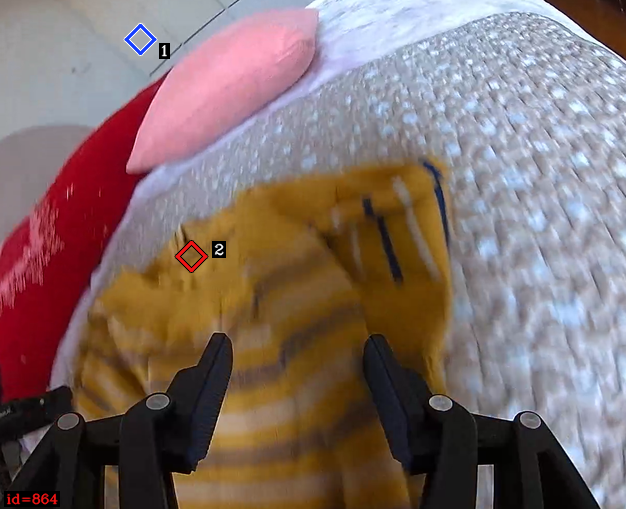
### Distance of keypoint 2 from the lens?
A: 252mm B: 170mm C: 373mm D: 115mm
A

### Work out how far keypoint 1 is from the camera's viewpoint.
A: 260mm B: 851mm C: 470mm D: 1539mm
D

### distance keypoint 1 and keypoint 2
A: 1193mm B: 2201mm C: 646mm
B

